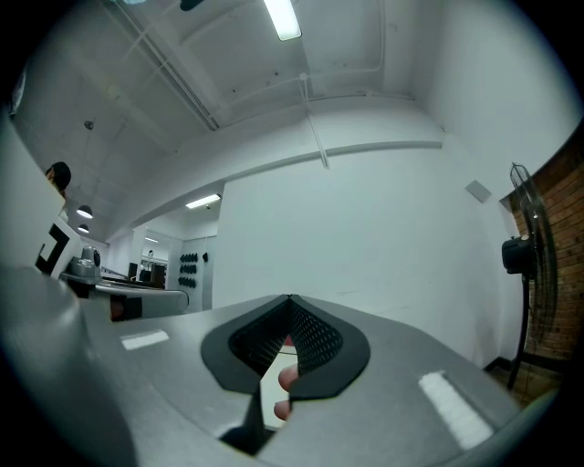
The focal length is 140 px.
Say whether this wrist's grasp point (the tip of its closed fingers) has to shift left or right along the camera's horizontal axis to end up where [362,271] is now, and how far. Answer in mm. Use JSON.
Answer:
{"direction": "right", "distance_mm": 430}

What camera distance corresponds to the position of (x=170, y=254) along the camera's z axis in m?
3.50

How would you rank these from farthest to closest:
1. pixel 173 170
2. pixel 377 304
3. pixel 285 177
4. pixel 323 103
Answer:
1. pixel 173 170
2. pixel 323 103
3. pixel 285 177
4. pixel 377 304

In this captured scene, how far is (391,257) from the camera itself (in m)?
0.73

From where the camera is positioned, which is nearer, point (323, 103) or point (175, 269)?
point (323, 103)

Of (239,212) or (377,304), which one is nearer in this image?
(377,304)

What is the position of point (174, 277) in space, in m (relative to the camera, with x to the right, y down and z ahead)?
(-3.807, 1.554, 3.527)

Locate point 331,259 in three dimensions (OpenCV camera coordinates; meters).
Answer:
(0.245, 0.186, 0.831)

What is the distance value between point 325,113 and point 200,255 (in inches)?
165.25

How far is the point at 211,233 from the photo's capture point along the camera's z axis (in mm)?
3400

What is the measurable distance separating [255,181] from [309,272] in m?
0.95

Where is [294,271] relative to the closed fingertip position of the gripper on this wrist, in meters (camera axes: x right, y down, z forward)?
(0.019, 0.216, 0.762)

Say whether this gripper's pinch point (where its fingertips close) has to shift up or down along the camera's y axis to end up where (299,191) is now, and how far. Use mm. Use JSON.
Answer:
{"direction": "up", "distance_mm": 351}

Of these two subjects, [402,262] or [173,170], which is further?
[173,170]

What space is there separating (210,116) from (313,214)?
2.33 m

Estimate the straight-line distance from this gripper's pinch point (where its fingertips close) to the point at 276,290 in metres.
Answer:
0.83

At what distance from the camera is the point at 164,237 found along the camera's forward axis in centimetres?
357.0

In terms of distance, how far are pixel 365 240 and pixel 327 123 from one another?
4.020ft

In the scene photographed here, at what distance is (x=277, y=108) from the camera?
156.7cm

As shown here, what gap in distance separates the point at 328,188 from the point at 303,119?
1.01 metres

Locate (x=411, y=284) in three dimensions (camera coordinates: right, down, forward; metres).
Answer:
(0.715, 0.328, 0.647)

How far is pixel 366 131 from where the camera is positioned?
3.394 ft

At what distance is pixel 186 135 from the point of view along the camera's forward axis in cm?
198.1

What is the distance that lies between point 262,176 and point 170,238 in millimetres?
4614

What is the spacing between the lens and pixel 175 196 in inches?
60.40

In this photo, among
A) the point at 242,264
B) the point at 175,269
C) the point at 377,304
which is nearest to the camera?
the point at 377,304

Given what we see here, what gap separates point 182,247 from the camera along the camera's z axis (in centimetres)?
376.5
